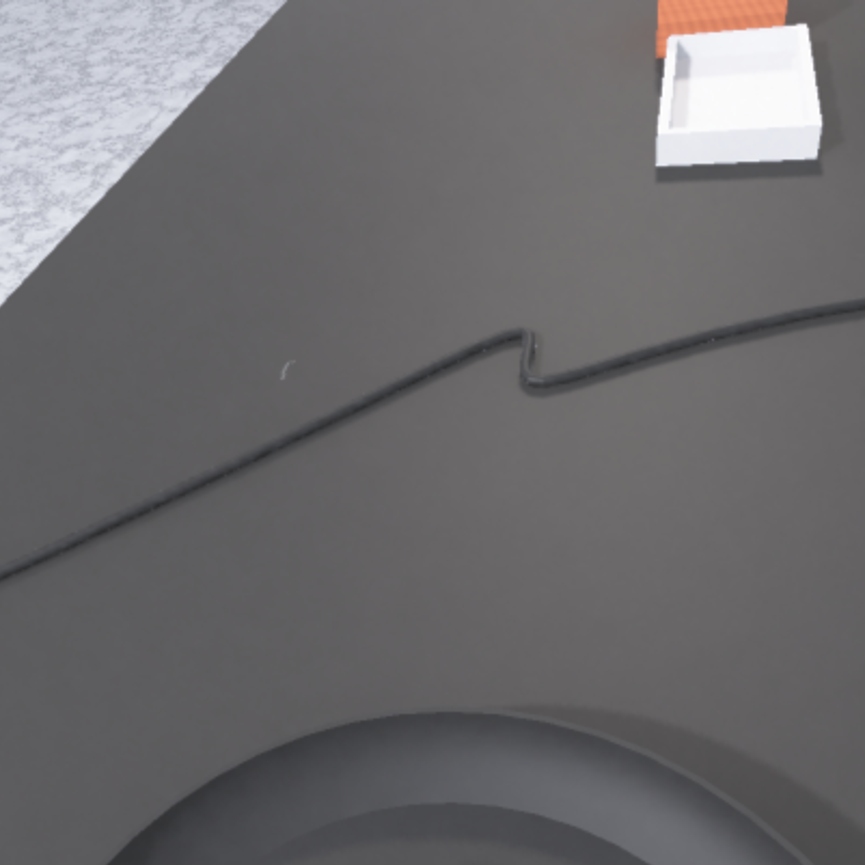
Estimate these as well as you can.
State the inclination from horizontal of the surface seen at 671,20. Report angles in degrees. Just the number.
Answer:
90
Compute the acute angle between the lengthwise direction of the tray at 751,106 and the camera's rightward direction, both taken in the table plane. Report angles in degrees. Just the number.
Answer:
78
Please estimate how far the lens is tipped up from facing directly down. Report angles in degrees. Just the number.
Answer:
51
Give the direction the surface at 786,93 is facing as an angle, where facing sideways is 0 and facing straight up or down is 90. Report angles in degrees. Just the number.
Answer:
90
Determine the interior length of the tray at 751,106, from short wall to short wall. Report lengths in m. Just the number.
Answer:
0.08
